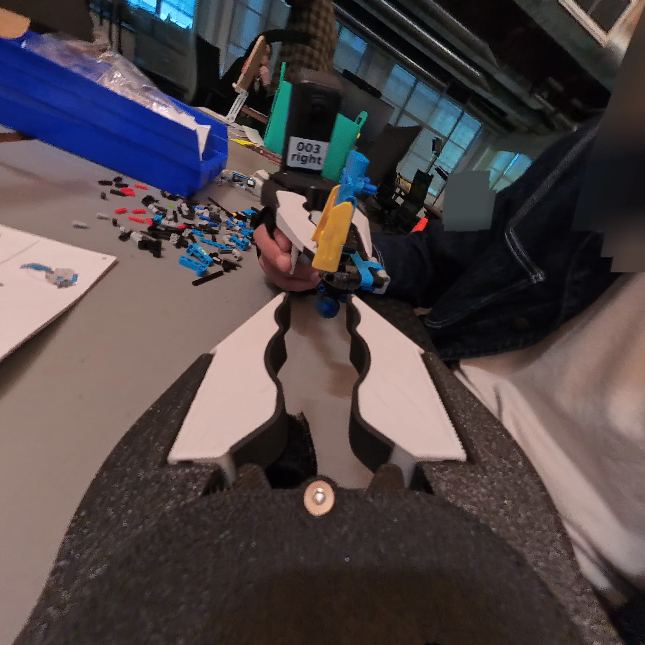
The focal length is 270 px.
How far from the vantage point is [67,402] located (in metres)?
0.16

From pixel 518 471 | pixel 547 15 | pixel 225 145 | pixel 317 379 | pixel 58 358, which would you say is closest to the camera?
pixel 518 471

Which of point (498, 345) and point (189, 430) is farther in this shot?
point (498, 345)

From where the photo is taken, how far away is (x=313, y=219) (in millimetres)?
265

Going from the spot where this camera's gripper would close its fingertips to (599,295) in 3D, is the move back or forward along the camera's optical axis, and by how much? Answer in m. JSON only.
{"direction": "forward", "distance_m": 0.126}

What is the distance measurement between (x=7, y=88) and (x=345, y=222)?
1.701ft

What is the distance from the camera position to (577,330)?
301 mm

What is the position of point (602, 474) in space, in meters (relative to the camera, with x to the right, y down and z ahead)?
(0.266, 0.145, 0.258)

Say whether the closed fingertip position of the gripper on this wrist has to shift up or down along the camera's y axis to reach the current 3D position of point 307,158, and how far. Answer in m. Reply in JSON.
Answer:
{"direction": "up", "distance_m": 0.155}

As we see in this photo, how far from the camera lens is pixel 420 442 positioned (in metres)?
0.07

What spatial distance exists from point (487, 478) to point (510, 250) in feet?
1.15

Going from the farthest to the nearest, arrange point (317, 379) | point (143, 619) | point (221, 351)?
point (317, 379) > point (221, 351) > point (143, 619)

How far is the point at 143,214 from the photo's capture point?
1.160 ft

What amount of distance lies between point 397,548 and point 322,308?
138 mm

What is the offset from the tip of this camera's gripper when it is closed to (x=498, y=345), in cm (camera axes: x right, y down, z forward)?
(23.9, 4.6, 21.5)

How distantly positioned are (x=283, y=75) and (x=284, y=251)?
1.36 m

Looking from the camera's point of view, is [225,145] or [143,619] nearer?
[143,619]

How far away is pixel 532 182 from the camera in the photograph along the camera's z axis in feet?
1.07

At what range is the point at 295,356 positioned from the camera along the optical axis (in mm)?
271

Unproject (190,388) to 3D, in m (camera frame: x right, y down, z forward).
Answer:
(-0.039, 0.019, 0.079)

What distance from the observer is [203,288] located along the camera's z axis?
29.0 cm

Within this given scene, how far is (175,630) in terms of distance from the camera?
37 mm

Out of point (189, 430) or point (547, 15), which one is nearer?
point (189, 430)

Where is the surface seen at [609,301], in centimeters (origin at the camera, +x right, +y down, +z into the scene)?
(29.7, -2.1, 28.1)

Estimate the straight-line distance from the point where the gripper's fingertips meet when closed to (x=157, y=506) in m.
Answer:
0.12

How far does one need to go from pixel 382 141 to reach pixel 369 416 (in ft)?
4.32

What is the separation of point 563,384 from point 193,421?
1.267 ft
